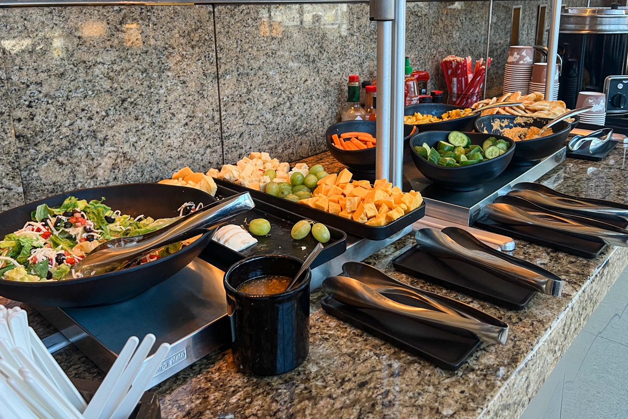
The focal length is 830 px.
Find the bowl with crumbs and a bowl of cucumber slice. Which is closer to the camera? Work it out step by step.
Bowl with crumbs: at (527, 135), depth ≈ 211.6 cm
Bowl of cucumber slice: at (460, 157), depth ≈ 183.4 cm
Depths: 183.4 < 211.6
Closer: bowl of cucumber slice
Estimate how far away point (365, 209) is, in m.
1.597
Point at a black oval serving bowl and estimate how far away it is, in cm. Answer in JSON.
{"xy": [461, 172], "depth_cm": 176.1}
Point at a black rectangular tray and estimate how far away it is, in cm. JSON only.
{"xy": [333, 218], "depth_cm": 162.6}
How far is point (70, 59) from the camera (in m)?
1.682
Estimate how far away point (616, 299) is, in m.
1.994
